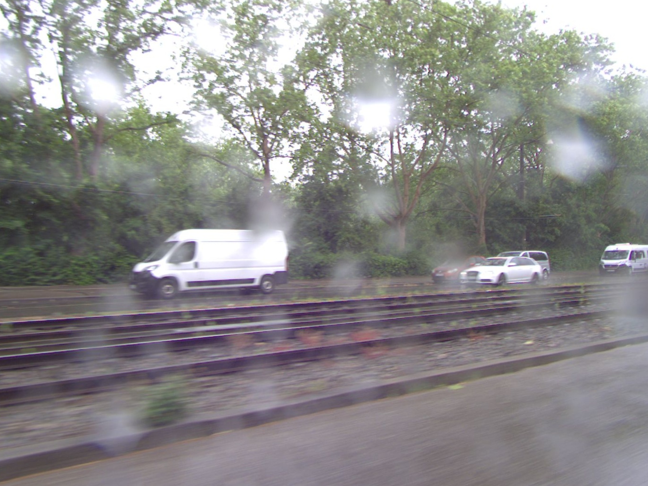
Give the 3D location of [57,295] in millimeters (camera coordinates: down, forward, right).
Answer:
(1753, 15237, -9180)

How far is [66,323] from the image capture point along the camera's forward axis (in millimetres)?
8250

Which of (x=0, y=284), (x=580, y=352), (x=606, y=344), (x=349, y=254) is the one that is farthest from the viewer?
(x=349, y=254)

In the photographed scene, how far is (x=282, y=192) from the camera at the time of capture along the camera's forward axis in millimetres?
29949

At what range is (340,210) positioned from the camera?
31762mm

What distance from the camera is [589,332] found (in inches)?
321

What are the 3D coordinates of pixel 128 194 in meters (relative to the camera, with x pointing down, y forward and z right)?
(-2.21, 21.54, -9.37)

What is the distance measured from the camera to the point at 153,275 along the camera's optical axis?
1531 centimetres

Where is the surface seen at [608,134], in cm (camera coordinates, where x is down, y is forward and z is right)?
(-1052, 4971, 2860)

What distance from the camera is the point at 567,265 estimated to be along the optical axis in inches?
1803

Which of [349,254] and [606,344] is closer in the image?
[606,344]

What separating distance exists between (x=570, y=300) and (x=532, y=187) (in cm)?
3241

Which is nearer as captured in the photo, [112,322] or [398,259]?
[112,322]

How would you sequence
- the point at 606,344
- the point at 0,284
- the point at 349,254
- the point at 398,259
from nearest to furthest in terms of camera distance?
1. the point at 606,344
2. the point at 0,284
3. the point at 349,254
4. the point at 398,259

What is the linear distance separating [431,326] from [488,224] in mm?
34228

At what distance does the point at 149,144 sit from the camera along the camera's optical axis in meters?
47.5

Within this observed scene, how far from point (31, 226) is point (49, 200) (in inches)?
78.0

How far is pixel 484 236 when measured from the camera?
42276 mm

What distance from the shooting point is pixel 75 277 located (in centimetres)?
1893

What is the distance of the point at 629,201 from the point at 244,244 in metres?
52.4

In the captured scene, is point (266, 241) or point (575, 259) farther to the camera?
point (575, 259)

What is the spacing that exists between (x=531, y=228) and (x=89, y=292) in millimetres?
37366

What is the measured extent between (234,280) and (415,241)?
24455 millimetres
